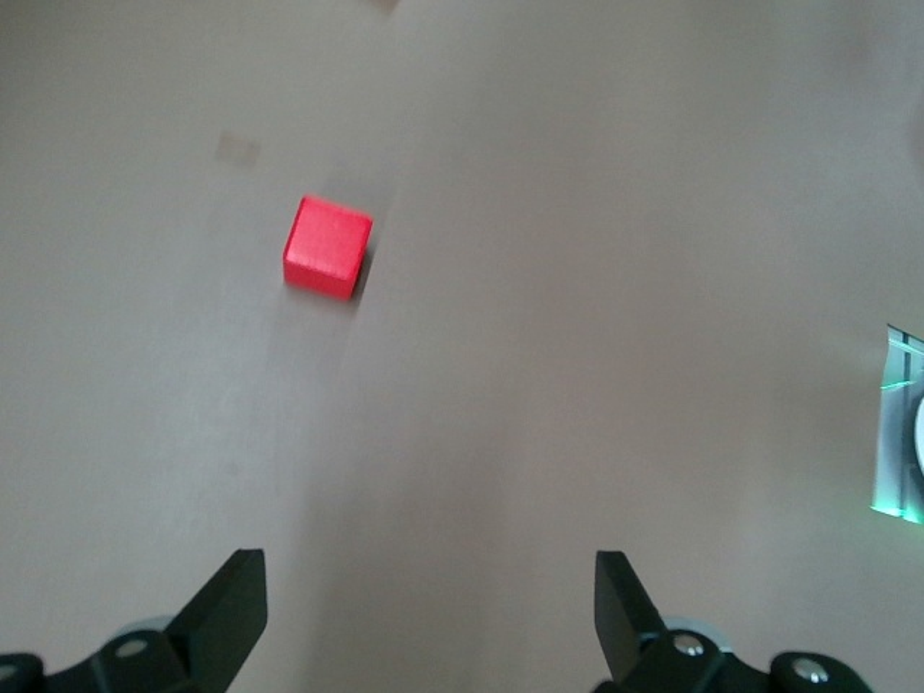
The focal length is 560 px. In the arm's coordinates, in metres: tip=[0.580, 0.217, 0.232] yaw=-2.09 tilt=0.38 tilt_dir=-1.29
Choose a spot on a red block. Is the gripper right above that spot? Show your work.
Red block: pixel (328, 237)
Going straight down, the gripper lands at: (361, 503)
Error right in the picture ≈ -0.029 m
Error up in the picture ≈ 0.176 m
Picture right, in the arm's axes = (cos(yaw), sin(yaw)) = (cos(-2.09), sin(-2.09)) = (-0.496, -0.868)
Picture up, in the arm's axes = (-sin(yaw), cos(yaw)) = (0.868, -0.496)
Move = error right × picture right + error up × picture up = -0.029 × (-0.496, -0.868) + 0.176 × (0.868, -0.496) = (0.167, -0.062) m
New position = tip + move = (0.580, 0.217) + (0.167, -0.062) = (0.747, 0.155) m
Distance to move = √(0.167² + (-0.062)²) = 0.178 m
Lined up (within 0.02 m)? 0.178 ≥ 0.02, so no
